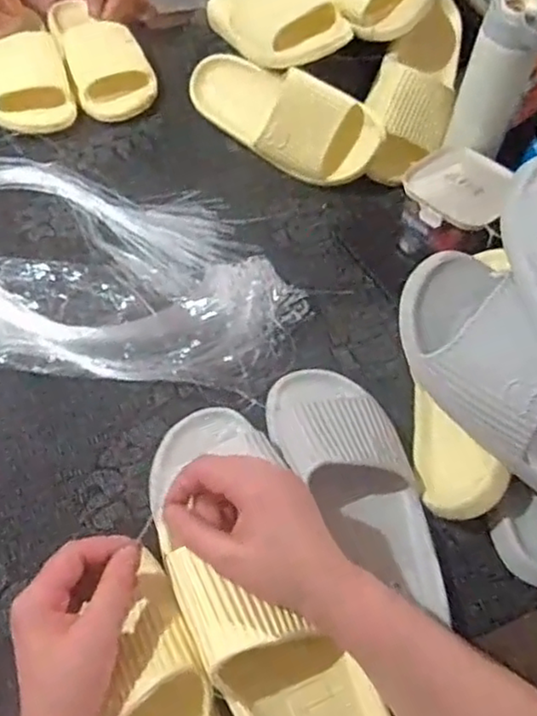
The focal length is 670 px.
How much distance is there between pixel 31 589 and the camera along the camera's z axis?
0.431 meters

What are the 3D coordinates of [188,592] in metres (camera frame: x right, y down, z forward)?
(-0.052, 0.151, 0.442)

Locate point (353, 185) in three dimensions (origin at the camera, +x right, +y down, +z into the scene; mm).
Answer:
(102, -207, 793)

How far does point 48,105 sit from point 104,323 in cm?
33.8

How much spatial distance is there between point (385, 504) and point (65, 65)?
671 mm

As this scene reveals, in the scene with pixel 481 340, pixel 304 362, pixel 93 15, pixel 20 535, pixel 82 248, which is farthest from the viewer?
pixel 93 15

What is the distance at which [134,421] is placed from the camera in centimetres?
61.0

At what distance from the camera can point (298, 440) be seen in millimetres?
567

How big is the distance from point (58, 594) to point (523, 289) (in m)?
0.381

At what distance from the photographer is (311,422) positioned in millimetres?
579

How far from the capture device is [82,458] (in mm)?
589

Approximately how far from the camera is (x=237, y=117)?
0.822 m

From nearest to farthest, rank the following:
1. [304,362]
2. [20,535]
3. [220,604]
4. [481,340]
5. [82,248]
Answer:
[220,604] < [481,340] < [20,535] < [304,362] < [82,248]

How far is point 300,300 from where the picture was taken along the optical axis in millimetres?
673

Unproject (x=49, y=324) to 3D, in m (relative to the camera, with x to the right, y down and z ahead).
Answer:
(-0.211, -0.033, 0.652)

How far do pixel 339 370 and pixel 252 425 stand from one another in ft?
0.361

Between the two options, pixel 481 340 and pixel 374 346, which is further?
pixel 374 346

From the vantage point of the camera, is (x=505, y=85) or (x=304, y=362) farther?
(x=505, y=85)

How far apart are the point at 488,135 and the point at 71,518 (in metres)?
0.604

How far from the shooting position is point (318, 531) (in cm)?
45.3

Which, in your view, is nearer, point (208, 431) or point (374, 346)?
point (208, 431)

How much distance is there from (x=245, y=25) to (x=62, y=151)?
26.6cm

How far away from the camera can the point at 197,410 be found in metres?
0.603
